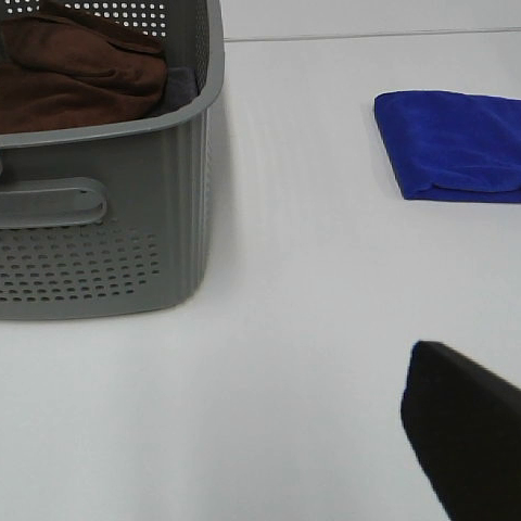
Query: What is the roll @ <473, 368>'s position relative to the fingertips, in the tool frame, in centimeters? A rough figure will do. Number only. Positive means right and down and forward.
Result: no roll in this image
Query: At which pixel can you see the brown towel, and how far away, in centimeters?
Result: <77, 71>, 50 centimetres
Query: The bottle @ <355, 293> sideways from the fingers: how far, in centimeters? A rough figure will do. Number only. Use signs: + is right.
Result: not in view
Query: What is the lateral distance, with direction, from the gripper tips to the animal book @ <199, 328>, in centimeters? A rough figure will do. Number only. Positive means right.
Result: not found
